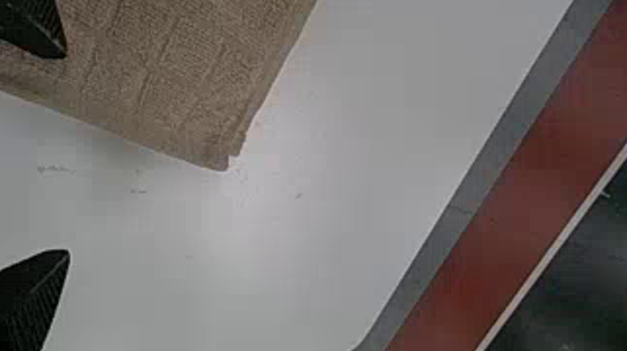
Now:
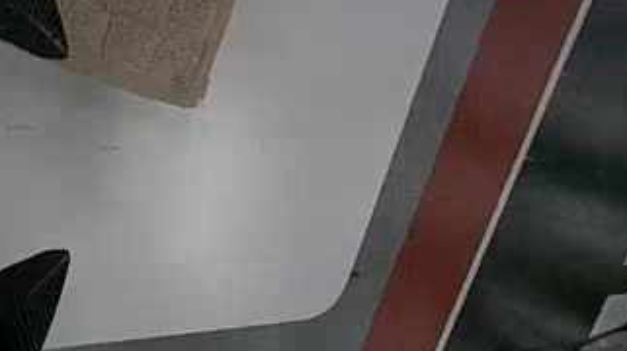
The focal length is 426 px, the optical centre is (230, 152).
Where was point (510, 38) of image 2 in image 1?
[611, 60]
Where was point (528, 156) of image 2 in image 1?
[605, 192]
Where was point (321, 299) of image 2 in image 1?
[339, 345]
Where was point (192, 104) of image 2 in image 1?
[224, 167]
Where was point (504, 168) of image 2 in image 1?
[574, 201]
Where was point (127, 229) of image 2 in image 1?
[146, 273]
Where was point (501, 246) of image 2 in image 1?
[553, 281]
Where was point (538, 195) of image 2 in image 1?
[608, 235]
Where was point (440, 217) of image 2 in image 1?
[490, 241]
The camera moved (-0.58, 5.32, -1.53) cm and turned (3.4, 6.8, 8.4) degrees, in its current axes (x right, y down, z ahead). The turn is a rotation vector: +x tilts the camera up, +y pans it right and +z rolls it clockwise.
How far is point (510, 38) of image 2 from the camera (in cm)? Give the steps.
Same point in image 1: (611, 60)
Lens distortion: small
With the camera's turn undone = (611, 60) rotated by (-3.4, -6.8, -8.4) degrees = (511, 47)
Disparity in y = 47 - 38 = 9 px, too small to triangulate
Estimated depth ≈ 201.6 cm
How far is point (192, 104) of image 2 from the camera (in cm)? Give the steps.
Same point in image 1: (224, 167)
Lens distortion: small
With the camera's turn undone = (224, 167) rotated by (-3.4, -6.8, -8.4) degrees = (177, 197)
Disparity in y = 197 - 104 = 93 px
Pixels from centre = 197 - 152 = 45 px
Depth = (focal length × move down - pixels from centre × move ahead) / disparity = (426 × 5.32 - 45 × (-1.53)) / 93 = (2266.32 - (-68.85)) / 93 = 2335.17 / 93 = 25.1 cm
